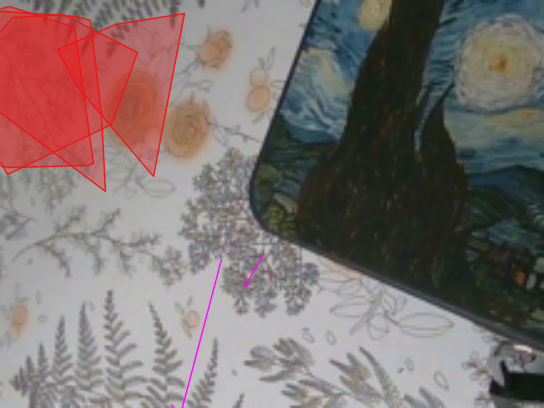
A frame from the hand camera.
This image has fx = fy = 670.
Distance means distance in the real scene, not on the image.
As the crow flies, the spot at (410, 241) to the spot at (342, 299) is 10 cm.
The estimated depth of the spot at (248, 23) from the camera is 32 cm.
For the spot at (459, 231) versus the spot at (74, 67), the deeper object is the spot at (74, 67).
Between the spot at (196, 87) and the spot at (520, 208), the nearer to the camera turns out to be the spot at (520, 208).
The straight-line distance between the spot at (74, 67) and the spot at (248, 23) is 12 cm.
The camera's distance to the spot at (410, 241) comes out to 17 cm.
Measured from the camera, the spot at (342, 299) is 26 cm away.
